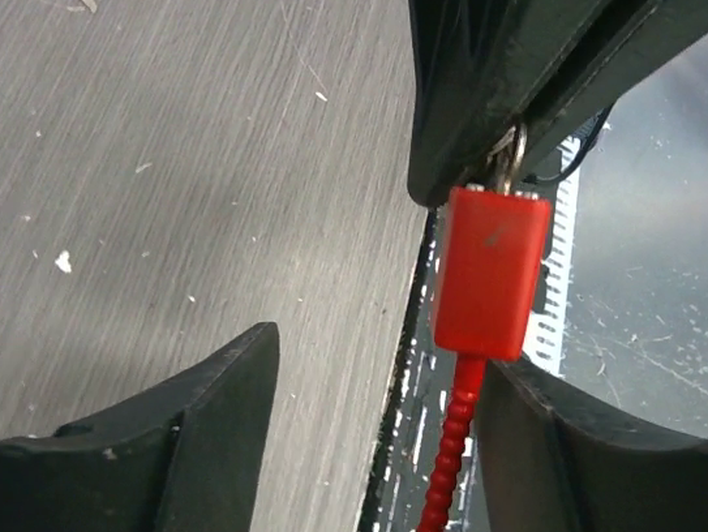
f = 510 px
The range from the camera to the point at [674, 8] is 0.081 meters.
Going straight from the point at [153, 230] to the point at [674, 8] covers 0.256 meters.
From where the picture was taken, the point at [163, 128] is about 0.294 meters away.
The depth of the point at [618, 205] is 0.445 meters.
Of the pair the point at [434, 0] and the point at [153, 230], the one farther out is the point at [153, 230].
